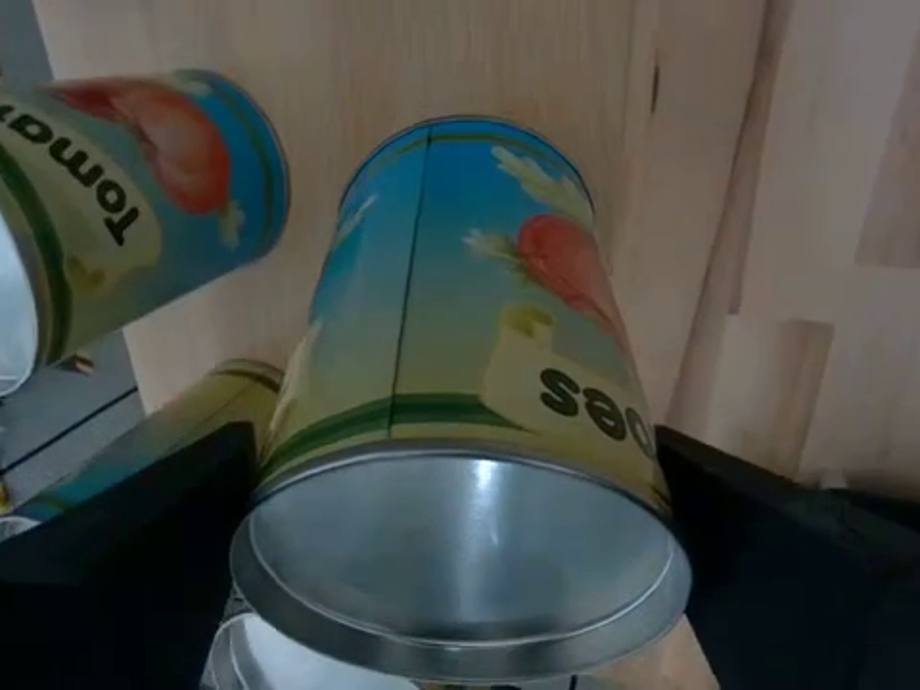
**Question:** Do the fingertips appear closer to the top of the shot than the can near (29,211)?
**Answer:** No.

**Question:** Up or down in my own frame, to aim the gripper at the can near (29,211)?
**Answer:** Shift up.

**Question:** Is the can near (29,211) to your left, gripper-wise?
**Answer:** Yes.

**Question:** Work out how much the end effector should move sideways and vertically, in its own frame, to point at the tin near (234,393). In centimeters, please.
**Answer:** It's 7.0 centimeters left and 3.4 centimeters down.

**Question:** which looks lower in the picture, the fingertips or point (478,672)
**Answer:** In the picture, point (478,672) appears lower than the fingertips.

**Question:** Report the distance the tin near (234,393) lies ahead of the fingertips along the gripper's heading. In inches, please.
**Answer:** Estimated 4.1 inches.

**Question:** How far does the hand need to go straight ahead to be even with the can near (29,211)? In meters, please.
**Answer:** Roughly 0.023 meters.

